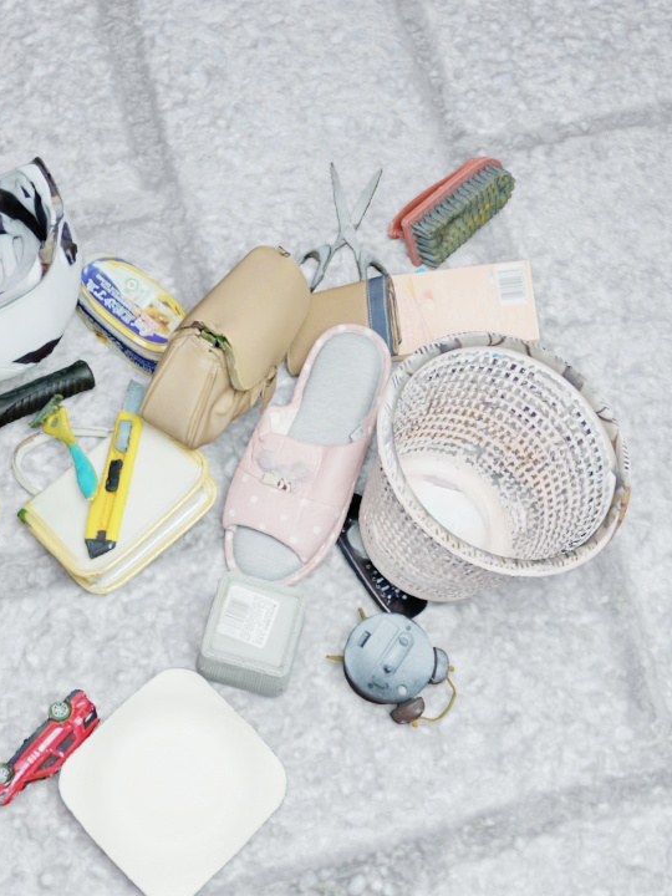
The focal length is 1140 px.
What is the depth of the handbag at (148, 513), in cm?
109.3
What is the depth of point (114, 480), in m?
1.05
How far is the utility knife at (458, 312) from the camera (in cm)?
118.7
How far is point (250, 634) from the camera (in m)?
0.98
